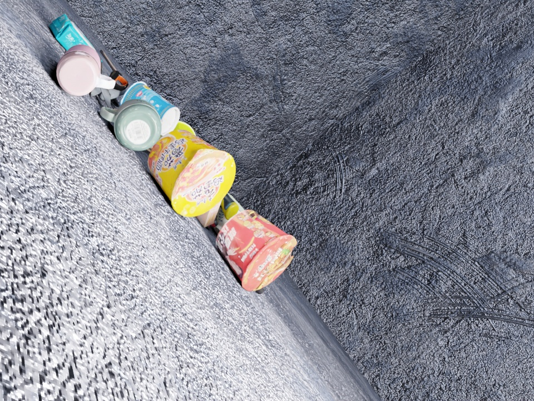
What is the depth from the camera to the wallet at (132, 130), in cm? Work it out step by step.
Edges: (135, 104), (135, 151)
Physical span across the line of sight: about 10.0 cm
Apparent span = 151 - 104 = 47 px
Focal length: about 510 px
Distance from the camera = focal length * physical span / apparent span = 510 * 10.0 / 47 = 108.5 cm
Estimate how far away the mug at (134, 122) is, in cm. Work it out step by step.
Edges: (100, 115), (158, 115)
Physical span across the line of sight: about 10.5 cm
Apparent span = 158 - 100 = 58 px
Distance from the camera = focal length * physical span / apparent span = 510 * 10.5 / 58 = 92.3 cm
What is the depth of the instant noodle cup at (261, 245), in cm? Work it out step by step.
Edges: (226, 220), (280, 274)
Physical span across the line of sight: about 15.0 cm
Apparent span = sqrt((280 - 226)^2 + (274 - 220)^2) = 76 px
Distance from the camera = focal length * physical span / apparent span = 510 * 15.0 / 76 = 100.7 cm
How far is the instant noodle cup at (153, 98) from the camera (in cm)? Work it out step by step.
Edges: (126, 88), (176, 126)
Physical span across the line of sight: about 14.0 cm
Apparent span = sqrt((176 - 126)^2 + (126 - 88)^2) = 63 px
Distance from the camera = focal length * physical span / apparent span = 510 * 14.0 / 63 = 113.3 cm
